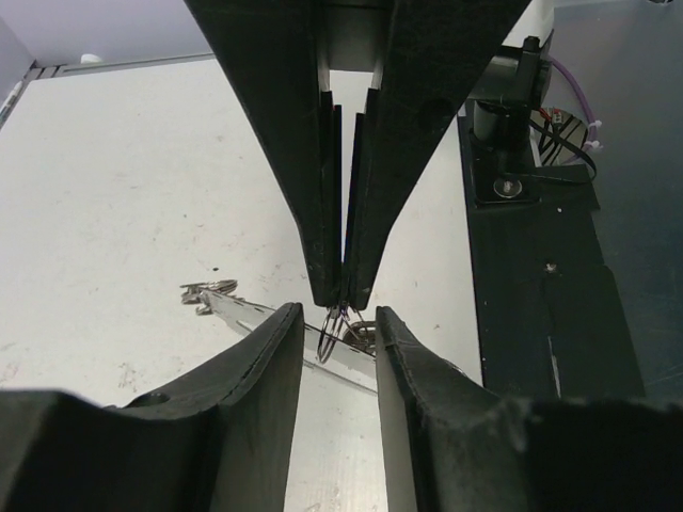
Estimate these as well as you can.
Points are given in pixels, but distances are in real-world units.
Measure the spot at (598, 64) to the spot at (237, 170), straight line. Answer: Looks like 19.4 in.
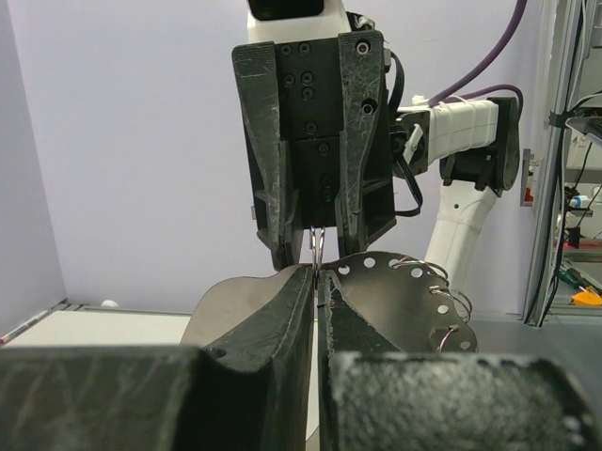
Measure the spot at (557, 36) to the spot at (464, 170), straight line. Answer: Looks like 13.6 in.
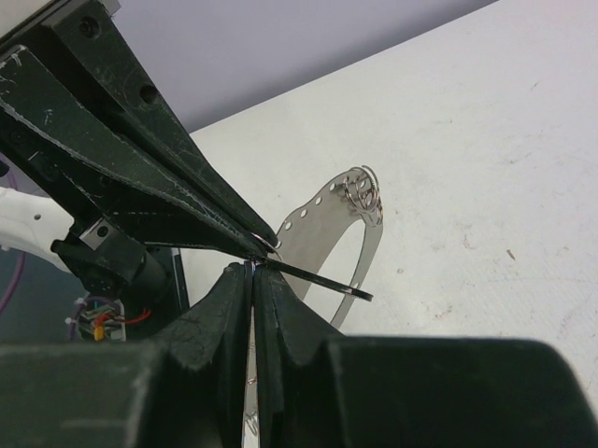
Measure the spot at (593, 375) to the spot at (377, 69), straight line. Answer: Looks like 18.9 in.
